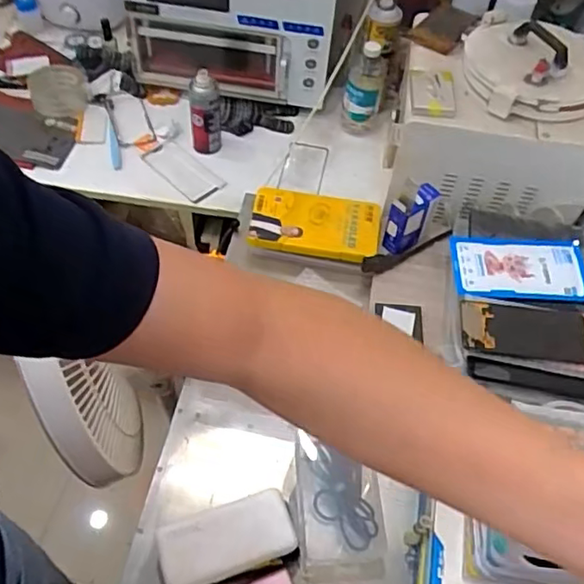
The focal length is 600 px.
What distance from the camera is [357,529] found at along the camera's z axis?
673mm

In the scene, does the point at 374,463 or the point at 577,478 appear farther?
the point at 374,463

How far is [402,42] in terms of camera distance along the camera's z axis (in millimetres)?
1073

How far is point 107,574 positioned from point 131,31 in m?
1.145

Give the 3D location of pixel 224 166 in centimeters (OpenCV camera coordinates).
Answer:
(-11.9, -22.1, 106.0)

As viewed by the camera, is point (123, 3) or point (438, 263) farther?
point (123, 3)

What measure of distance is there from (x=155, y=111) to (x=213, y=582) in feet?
2.714

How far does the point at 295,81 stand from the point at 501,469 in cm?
92.9

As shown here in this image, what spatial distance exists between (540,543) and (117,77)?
42.96 inches

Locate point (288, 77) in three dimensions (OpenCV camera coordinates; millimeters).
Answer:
(-5, -388, 1088)

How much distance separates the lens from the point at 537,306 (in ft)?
2.547

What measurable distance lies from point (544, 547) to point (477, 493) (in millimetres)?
40

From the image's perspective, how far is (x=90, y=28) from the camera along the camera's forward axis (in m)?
1.176

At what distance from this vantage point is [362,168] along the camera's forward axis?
42.83 inches

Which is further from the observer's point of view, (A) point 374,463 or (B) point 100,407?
(B) point 100,407

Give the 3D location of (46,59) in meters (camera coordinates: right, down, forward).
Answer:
(-0.470, -0.447, 1.150)

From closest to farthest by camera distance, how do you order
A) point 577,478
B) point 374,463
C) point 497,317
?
point 577,478 < point 374,463 < point 497,317

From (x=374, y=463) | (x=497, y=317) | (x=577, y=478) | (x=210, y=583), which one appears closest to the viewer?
(x=577, y=478)

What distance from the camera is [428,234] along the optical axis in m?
0.929

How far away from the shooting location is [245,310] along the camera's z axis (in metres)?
0.343

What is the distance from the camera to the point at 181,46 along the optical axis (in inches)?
42.02

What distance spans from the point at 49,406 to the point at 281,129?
710 mm

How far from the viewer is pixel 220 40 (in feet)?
3.455
